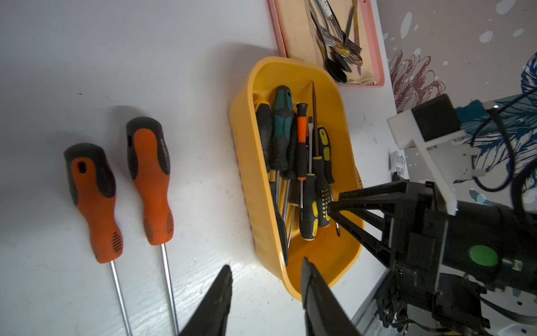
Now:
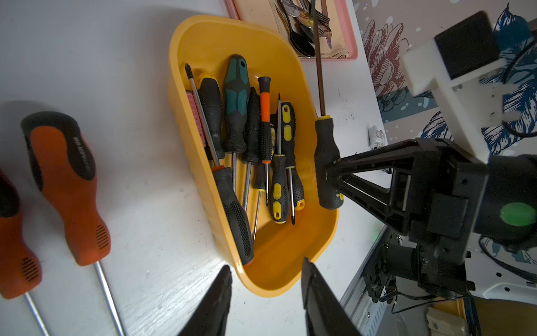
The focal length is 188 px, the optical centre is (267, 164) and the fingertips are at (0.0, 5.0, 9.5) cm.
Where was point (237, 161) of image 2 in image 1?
[279, 177]
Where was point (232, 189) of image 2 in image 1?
[275, 201]
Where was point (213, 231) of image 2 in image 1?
[254, 235]
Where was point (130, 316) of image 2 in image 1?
[178, 296]
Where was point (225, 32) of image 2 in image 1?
[281, 64]
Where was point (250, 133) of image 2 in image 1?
[290, 154]
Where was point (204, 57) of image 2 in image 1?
[261, 86]
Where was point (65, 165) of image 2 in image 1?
[155, 161]
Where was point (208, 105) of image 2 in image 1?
[262, 127]
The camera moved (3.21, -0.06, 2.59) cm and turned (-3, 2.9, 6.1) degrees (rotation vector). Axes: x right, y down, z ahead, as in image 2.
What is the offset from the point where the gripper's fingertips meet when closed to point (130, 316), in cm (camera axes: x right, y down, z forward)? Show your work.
Match in image 1: (178, 296)
Lens distortion: small
With the camera's turn undone = (178, 296) rotated by (3, -2.9, -6.1) degrees = (184, 294)
Parallax in x = 184 - 130 = 54 px
Pixels from centre = 184 - 267 = -83 px
Depth = (focal length × move right - pixels from centre × move ahead) / parallax = (188 × 3.21 - (-83) × 2.59) / 54 = (603.48 - (-214.97)) / 54 = 818.45 / 54 = 15.2 cm
Right of the camera ≈ -11.1 cm
Down from the camera ≈ 11.6 cm
From the fingertips = (right, down, depth) - fingertips = (-11.1, 11.6, 15.2) - (0.0, 5.0, 9.5) = (-11.1, 6.6, 5.7) cm
Is that point where the fingertips would close? no
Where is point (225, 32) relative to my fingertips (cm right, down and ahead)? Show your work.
Match in image 1: (281, 64)
Lens distortion: small
With the camera's turn undone = (281, 64) rotated by (3, -2.9, -6.1) degrees = (260, 51)
Parallax in x = 260 - 225 = 35 px
Pixels from centre = 260 - 267 = -7 px
Depth = (focal length × move right - pixels from centre × move ahead) / parallax = (188 × 3.21 - (-7) × 2.59) / 35 = (603.48 - (-18.13)) / 35 = 621.61 / 35 = 17.8 cm
Right of the camera ≈ -3.9 cm
Down from the camera ≈ -11.8 cm
From the fingertips = (right, down, depth) - fingertips = (-3.9, -11.8, 17.8) - (0.0, 5.0, 9.5) = (-3.9, -16.8, 8.3) cm
Is that point where the fingertips would close? no
